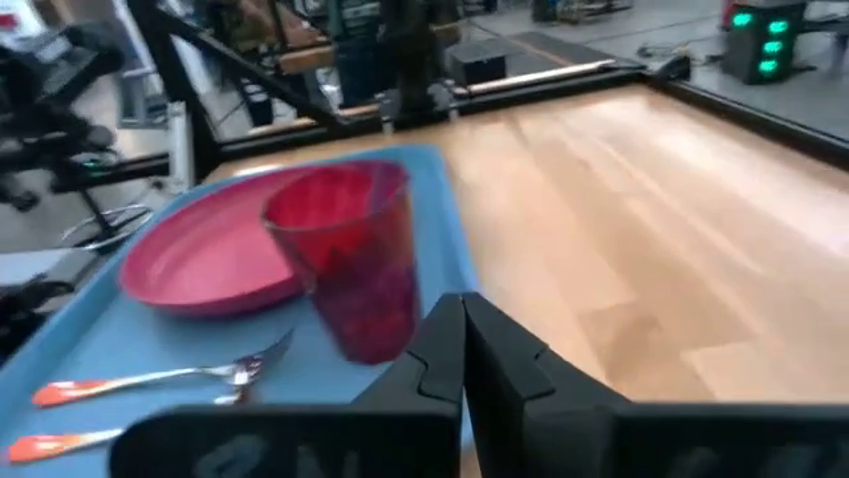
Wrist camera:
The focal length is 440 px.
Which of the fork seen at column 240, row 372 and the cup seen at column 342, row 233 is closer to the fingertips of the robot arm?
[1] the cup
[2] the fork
[1]
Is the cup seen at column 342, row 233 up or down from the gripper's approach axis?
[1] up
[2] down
[2]
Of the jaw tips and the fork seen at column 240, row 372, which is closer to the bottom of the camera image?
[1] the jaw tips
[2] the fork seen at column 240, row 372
[2]
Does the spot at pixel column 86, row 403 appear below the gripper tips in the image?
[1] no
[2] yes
[2]
